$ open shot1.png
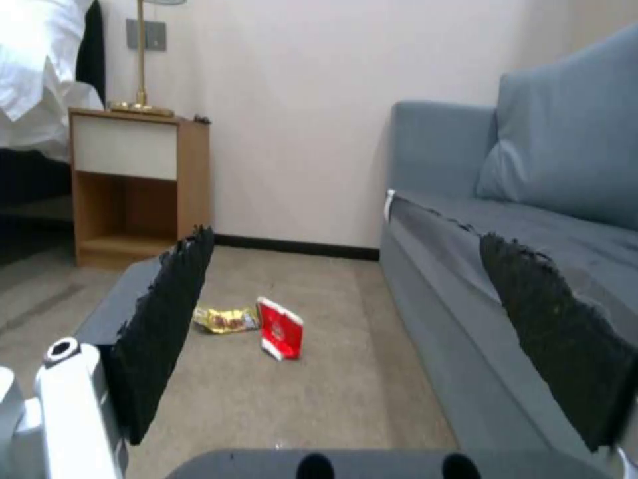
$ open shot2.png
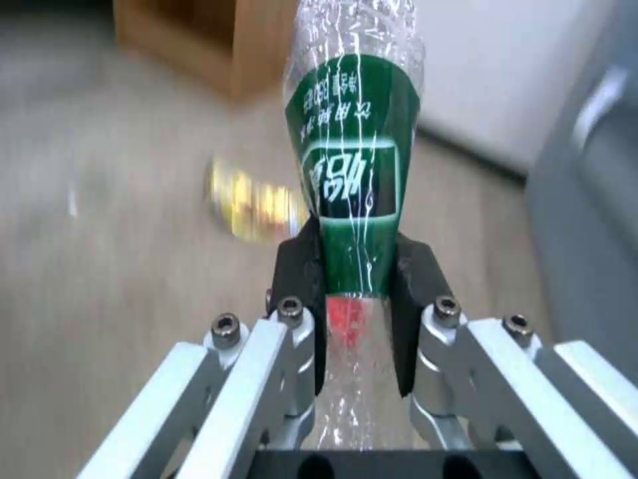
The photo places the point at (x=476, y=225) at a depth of 0.80 m.
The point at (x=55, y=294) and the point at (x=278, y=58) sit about 0.81 m from each other.
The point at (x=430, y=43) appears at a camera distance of 0.99 m.
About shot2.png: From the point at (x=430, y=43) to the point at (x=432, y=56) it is 0.03 m.
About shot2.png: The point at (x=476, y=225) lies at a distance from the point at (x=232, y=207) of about 0.59 m.
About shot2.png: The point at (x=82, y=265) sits 0.43 m from the camera.
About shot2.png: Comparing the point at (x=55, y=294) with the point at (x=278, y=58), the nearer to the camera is the point at (x=55, y=294).
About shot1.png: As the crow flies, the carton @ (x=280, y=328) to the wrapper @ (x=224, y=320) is 0.19 m.
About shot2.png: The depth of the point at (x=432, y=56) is 1.00 m.
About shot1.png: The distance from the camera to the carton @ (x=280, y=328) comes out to 0.85 m.
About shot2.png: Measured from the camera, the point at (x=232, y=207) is 0.56 m away.
